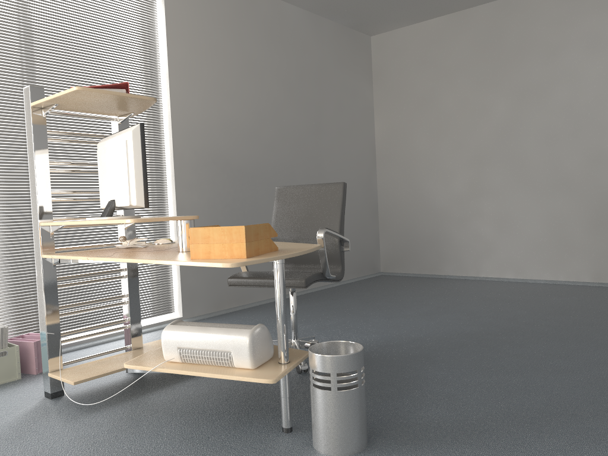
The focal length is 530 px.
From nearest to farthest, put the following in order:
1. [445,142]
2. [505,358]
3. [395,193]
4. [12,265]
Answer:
1. [505,358]
2. [12,265]
3. [445,142]
4. [395,193]

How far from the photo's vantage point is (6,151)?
11.0 feet

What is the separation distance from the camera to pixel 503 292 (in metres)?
5.01

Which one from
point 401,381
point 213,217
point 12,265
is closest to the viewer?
point 401,381

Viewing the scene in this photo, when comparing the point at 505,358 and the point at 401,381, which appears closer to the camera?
the point at 401,381

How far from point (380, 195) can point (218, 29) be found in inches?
116

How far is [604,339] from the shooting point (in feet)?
10.6

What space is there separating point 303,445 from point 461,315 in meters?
2.43

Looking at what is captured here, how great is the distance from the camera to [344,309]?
4.58 metres

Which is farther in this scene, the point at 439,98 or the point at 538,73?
the point at 439,98

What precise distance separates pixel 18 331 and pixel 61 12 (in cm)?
218

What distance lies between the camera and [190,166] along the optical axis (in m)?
4.40

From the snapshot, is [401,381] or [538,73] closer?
[401,381]

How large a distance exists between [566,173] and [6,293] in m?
4.99

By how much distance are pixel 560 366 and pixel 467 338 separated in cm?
71

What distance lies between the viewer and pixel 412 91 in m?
6.27

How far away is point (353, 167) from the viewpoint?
625cm

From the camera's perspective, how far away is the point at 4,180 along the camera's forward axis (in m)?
3.35

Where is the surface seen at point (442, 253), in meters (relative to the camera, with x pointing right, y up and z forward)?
(1.62, -0.29, 6.15)

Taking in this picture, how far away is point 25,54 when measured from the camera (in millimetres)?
3461

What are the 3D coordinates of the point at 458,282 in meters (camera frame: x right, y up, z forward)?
(1.68, -0.59, 5.76)

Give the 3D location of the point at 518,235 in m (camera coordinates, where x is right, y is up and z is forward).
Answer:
(2.27, -0.08, 5.59)

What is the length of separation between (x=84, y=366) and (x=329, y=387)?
139cm
